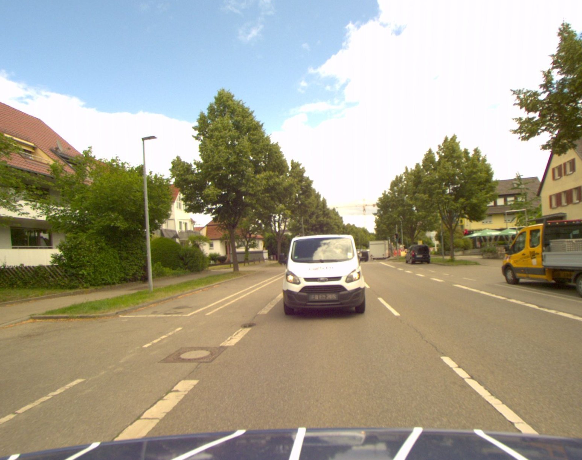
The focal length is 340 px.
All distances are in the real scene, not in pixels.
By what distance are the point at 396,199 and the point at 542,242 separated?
33.4m

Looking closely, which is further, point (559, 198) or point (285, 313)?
point (559, 198)

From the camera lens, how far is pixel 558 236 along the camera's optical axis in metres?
10.4

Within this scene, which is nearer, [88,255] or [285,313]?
[285,313]

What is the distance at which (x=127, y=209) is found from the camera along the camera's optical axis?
1493 cm

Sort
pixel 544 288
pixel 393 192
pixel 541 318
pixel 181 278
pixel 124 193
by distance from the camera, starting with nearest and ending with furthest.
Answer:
pixel 541 318 < pixel 544 288 < pixel 124 193 < pixel 181 278 < pixel 393 192

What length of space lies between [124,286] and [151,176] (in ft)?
18.1

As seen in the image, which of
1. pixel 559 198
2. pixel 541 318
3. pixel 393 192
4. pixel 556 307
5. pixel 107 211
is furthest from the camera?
pixel 393 192

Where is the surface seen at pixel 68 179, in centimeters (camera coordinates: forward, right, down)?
(1699, -1057, -233)

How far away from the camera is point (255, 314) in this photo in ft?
30.6

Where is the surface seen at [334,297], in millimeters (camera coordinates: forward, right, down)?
(7984, 1024, 1592)

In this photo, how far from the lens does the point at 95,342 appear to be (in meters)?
6.93

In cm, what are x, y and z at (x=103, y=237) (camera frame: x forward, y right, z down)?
(1536, -818, 39)

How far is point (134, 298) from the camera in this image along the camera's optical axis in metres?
12.8

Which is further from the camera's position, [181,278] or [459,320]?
[181,278]

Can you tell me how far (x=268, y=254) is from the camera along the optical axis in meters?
51.2

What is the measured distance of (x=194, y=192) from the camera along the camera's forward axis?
22.2m

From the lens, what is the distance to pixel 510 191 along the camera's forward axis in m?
56.6

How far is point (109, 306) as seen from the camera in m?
10.4

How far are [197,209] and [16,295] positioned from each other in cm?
1280

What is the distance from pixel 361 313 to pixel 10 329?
28.4 ft

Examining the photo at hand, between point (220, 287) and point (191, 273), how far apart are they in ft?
25.8

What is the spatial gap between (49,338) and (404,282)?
13.8 m
